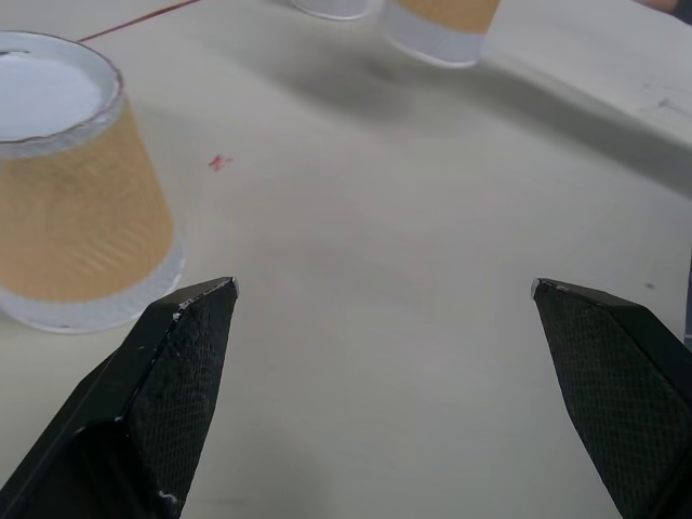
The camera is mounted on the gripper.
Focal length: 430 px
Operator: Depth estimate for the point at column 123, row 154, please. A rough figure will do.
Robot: I'd say 131 millimeters.
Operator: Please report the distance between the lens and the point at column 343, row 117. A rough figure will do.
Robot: 272 millimeters, roughly.
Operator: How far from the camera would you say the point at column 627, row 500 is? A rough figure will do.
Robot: 68 millimeters from the camera.
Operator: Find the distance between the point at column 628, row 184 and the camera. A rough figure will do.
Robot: The camera is 296 millimeters from the point at column 628, row 184.
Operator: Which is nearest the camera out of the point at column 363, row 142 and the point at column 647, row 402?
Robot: That's the point at column 647, row 402.
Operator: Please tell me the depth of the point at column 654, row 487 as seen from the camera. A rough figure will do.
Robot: I'd estimate 61 millimeters.
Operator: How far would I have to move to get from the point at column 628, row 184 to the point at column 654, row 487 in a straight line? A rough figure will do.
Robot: That's roughly 293 millimeters.
